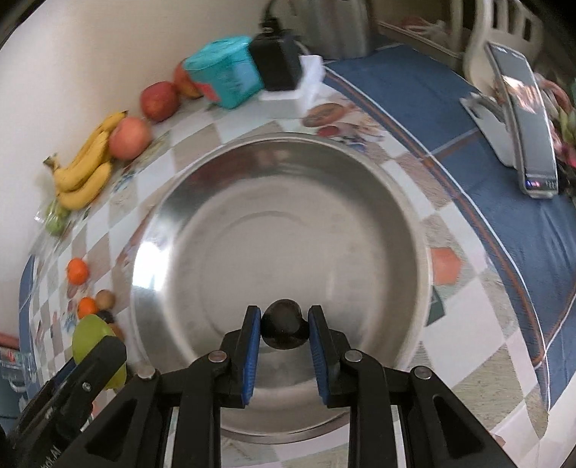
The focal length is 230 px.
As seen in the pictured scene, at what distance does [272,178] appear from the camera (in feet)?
0.66

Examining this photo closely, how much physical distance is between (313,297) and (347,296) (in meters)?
0.02

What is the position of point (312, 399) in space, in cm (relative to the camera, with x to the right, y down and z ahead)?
(1.7, 10.6, 12.2)

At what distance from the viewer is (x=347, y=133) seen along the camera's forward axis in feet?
0.69

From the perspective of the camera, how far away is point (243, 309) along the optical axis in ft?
0.55

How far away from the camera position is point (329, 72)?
0.26 m

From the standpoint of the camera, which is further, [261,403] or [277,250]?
[277,250]

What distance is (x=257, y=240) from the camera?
0.19 m

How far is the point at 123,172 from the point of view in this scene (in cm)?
29.6

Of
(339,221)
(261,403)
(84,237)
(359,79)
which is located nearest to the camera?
(261,403)

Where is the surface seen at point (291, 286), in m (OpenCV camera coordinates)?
(0.002, 0.038, 0.166)

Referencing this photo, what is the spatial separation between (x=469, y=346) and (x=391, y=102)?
0.25 metres

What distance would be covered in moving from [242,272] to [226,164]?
9.7 cm

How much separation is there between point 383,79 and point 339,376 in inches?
12.51

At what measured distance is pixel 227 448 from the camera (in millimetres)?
122

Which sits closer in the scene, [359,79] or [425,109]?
[425,109]

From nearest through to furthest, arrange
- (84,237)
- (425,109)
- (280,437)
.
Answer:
(280,437)
(425,109)
(84,237)

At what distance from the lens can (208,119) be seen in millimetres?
278

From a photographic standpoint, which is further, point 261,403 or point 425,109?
point 425,109

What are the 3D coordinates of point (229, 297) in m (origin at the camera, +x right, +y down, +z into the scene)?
(-0.046, 0.049, 0.175)

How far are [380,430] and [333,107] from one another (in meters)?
0.27

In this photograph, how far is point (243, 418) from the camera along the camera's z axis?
0.12 meters

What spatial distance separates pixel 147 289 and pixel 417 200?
0.24 meters
